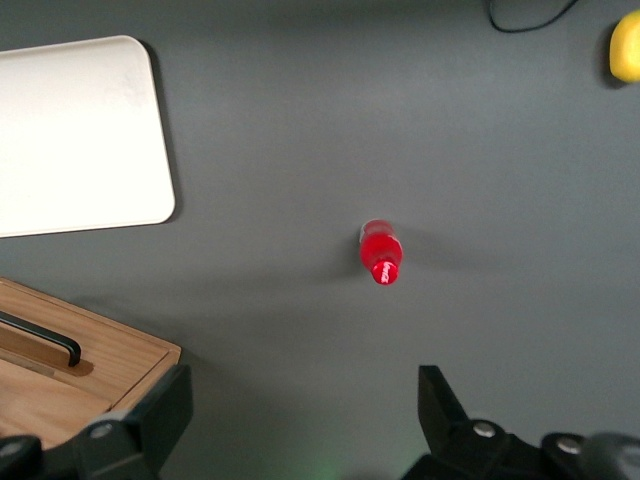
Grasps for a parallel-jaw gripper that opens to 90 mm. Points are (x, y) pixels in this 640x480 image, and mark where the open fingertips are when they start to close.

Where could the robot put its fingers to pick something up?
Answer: [[355, 260], [416, 263]]

